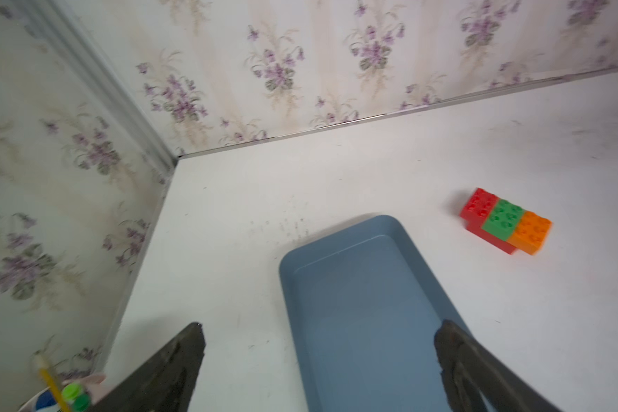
Compare the blue-grey tray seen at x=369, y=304 and the orange brick: which is nearer the fingertips? Answer: the blue-grey tray
